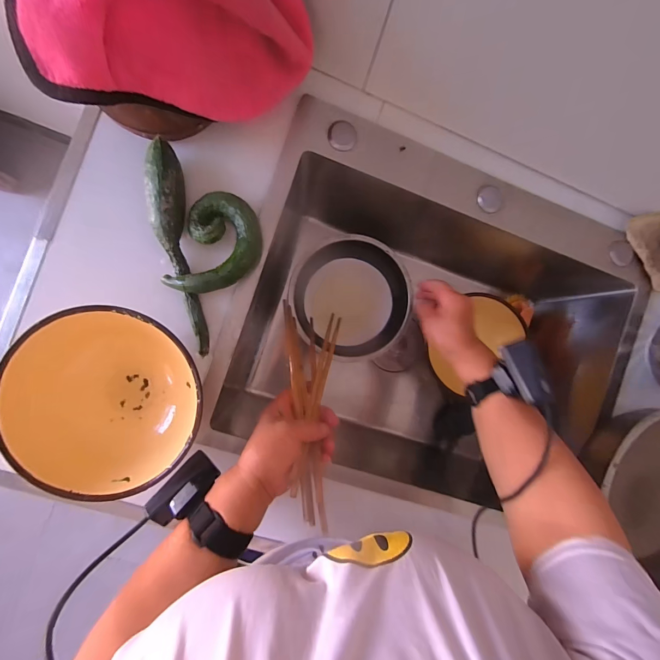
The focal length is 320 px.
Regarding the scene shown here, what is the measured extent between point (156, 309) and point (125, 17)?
293 mm

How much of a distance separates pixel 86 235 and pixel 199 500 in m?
0.328

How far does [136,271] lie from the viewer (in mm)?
413

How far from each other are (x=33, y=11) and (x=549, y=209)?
558 millimetres

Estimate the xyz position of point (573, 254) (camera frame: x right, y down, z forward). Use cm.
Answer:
(33.9, -10.5, 45.1)

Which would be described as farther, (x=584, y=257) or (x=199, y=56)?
(x=584, y=257)

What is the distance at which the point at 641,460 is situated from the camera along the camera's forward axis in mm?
506

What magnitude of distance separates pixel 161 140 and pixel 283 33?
0.546 feet

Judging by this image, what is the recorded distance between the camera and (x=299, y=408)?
37.9 centimetres

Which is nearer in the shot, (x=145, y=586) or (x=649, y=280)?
(x=145, y=586)

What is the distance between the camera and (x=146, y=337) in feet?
1.189

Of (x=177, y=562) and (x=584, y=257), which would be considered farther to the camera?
(x=584, y=257)

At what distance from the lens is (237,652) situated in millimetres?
186

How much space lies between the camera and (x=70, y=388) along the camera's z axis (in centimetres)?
33.8

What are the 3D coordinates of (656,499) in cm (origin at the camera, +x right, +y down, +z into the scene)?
(49.9, 26.0, 49.5)

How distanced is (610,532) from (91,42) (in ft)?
1.835

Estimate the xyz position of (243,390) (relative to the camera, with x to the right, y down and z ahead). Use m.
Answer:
(-0.149, 0.104, 0.556)

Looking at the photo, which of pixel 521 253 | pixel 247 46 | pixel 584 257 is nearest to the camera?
pixel 247 46

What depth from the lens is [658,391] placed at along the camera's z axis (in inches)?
18.32

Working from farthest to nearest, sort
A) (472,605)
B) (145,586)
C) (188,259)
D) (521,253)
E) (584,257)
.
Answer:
(521,253)
(584,257)
(188,259)
(145,586)
(472,605)

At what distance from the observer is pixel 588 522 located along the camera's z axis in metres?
0.287

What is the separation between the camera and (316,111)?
0.404m

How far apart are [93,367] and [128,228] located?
176mm
